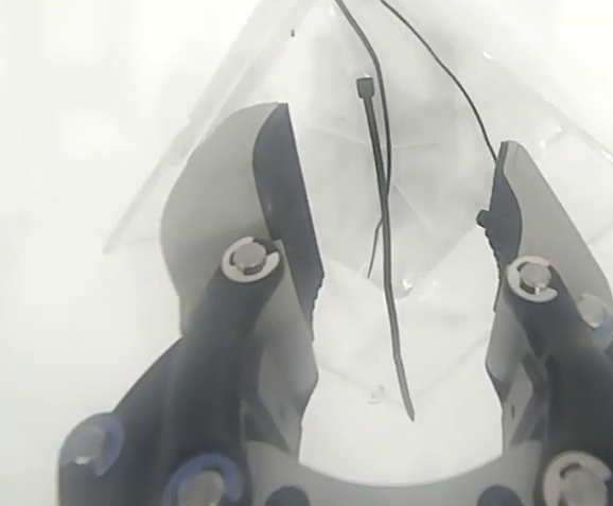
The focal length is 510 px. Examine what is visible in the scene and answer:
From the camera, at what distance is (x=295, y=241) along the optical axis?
0.321 ft

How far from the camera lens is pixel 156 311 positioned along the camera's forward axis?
0.203 metres

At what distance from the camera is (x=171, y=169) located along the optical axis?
16.7cm

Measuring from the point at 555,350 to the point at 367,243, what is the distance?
101mm

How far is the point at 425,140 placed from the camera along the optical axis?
0.484 ft

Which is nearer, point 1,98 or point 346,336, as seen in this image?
point 1,98

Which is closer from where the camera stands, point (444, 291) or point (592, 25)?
point (592, 25)

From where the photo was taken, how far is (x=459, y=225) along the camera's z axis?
0.535 ft

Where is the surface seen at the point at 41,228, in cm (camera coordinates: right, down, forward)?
(-8.8, -0.9, 18.8)

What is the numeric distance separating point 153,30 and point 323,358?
13.1 cm

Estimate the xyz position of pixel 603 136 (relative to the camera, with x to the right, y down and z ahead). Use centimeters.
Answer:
(8.9, -3.4, 13.8)

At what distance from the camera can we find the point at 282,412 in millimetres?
82

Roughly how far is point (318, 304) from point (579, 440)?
131 mm

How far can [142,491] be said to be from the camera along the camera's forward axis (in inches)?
3.00

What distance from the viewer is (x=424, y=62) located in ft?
0.438

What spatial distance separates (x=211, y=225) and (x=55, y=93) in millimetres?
95

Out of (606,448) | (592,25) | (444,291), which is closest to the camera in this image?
(606,448)

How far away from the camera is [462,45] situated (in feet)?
0.423

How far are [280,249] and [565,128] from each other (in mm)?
102

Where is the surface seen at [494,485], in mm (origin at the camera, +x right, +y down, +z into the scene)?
(23, 28, 64)

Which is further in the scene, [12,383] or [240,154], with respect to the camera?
[12,383]

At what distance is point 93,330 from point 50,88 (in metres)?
0.095

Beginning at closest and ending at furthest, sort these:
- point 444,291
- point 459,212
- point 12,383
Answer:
1. point 459,212
2. point 444,291
3. point 12,383
